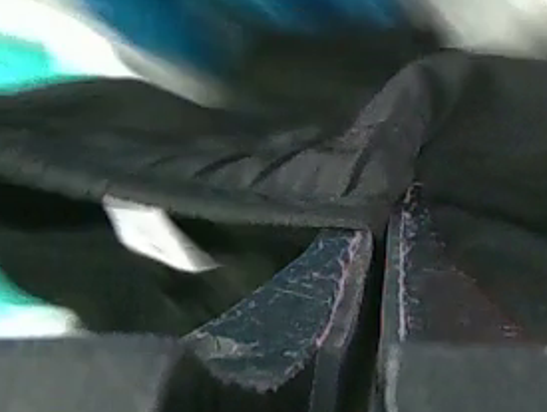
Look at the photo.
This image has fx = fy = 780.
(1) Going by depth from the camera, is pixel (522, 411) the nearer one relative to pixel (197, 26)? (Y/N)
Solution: Y
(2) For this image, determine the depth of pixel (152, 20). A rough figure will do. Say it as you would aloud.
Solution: five hundred two millimetres
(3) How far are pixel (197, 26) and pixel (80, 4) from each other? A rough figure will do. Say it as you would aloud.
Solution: eighty-six millimetres
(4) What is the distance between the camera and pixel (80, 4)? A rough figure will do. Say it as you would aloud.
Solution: four hundred sixty-seven millimetres
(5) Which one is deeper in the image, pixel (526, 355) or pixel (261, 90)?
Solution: pixel (261, 90)
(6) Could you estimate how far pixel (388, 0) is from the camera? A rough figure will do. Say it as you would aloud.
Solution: four hundred seventy-four millimetres
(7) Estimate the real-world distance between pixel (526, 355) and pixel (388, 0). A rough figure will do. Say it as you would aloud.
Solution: four hundred sixty-four millimetres
